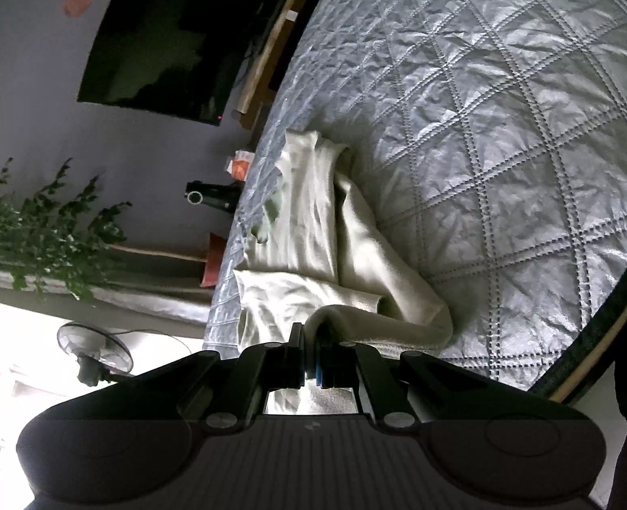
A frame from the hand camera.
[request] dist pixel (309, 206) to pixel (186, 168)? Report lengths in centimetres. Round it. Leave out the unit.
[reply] 112
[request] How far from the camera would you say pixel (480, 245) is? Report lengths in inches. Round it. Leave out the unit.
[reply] 6
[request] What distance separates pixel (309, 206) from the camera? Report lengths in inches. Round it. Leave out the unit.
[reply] 12
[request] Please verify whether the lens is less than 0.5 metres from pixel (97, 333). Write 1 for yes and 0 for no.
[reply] 0
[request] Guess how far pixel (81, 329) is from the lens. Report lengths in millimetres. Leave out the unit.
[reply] 980
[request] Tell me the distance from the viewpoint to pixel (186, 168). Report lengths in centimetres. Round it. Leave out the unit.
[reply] 121
